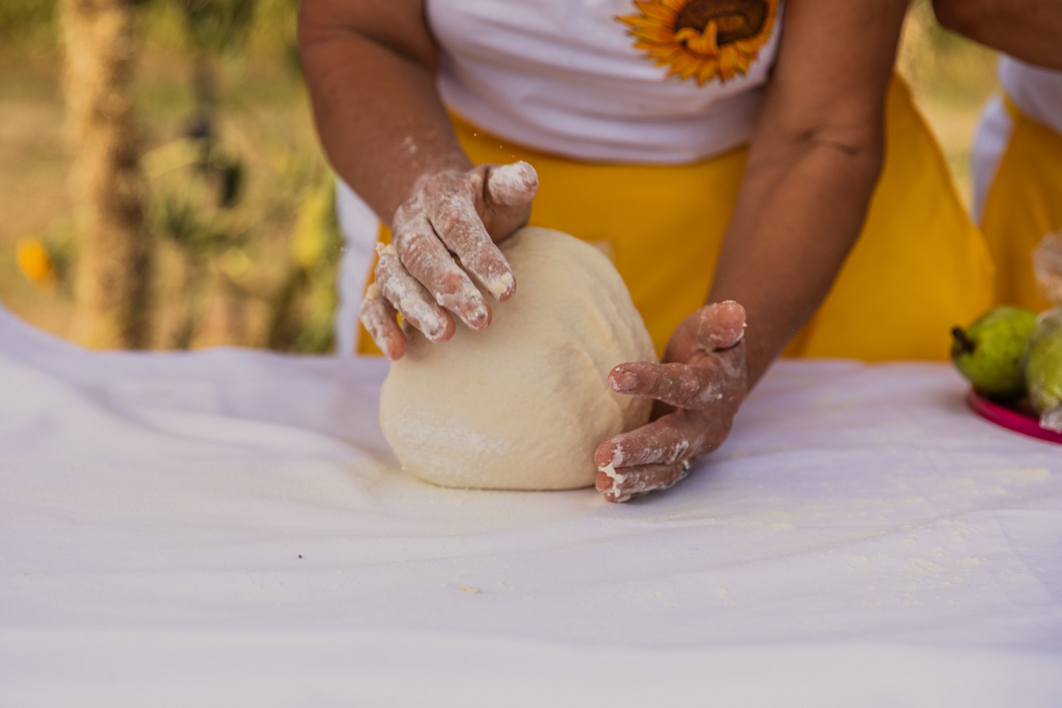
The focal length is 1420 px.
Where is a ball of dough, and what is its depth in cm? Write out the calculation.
Location: (523, 377)
Edge pixels: (418, 476), (623, 283)
Apparent span = sqrt((623 - 418)**2 + (476 - 283)**2) = 282 px
Actual span ~ 17.8 cm
Distance = focal length * actual span / apparent span = 1420 * 17.8 / 282 = 89.6 cm
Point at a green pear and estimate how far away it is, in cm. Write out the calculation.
Location: (994, 351)
Edge pixels: (982, 393), (1007, 307)
Apparent span = sqrt((1007 - 982)**2 + (393 - 307)**2) = 90 px
Actual span ~ 6.5 cm
Distance = focal length * actual span / apparent span = 1420 * 6.5 / 90 = 102.6 cm
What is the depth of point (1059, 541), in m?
0.803
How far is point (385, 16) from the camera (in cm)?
106.9
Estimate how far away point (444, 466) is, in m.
0.898
